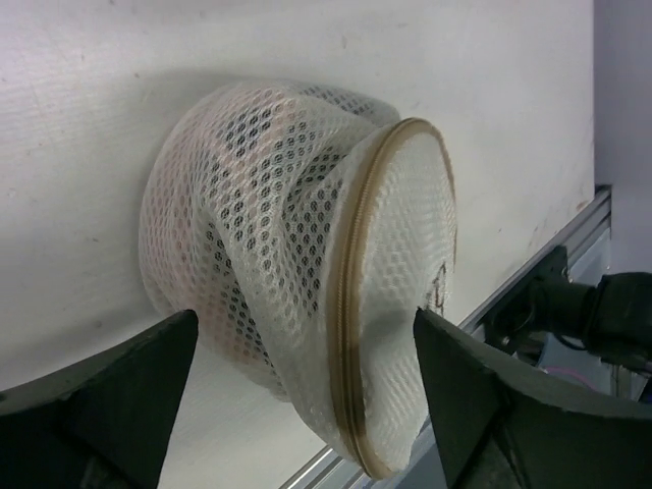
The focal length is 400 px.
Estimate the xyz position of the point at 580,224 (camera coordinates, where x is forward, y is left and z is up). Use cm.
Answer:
(57.8, -36.4, 3.4)

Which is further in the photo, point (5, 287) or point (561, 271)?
point (561, 271)

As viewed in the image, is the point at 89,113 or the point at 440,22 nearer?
the point at 89,113

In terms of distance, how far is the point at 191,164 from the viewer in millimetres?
160

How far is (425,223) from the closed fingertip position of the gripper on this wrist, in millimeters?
56

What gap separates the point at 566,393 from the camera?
0.240 feet

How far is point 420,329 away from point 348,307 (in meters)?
0.028

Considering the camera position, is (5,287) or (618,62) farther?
(618,62)

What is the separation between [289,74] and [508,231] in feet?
1.030

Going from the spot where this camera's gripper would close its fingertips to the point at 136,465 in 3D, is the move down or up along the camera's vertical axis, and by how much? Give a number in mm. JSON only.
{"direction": "down", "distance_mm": 29}

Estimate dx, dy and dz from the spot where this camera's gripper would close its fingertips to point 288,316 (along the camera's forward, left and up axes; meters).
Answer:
(-0.014, 0.007, 0.001)

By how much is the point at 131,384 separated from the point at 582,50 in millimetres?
629

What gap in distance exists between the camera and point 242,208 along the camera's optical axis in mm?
141

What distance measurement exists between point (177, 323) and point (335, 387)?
0.181 feet

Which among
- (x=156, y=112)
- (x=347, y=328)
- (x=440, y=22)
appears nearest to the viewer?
(x=347, y=328)

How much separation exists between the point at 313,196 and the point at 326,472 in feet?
0.808

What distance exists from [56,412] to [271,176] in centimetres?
9.7

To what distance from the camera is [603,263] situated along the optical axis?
0.673 metres

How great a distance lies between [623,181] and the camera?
0.618 metres

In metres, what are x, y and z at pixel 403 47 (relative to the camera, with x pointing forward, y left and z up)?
(0.297, -0.054, 0.151)

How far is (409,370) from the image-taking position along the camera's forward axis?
0.155 meters

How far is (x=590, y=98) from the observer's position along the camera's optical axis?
1.807 feet

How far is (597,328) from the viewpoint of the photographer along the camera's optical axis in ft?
1.276

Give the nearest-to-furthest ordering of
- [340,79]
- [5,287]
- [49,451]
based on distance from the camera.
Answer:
1. [49,451]
2. [5,287]
3. [340,79]

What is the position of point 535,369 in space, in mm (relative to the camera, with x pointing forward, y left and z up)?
(90, -46, -28)

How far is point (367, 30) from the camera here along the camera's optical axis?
27.2 cm

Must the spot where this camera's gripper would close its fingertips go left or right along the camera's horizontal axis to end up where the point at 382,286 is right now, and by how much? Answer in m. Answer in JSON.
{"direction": "right", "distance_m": 0.025}
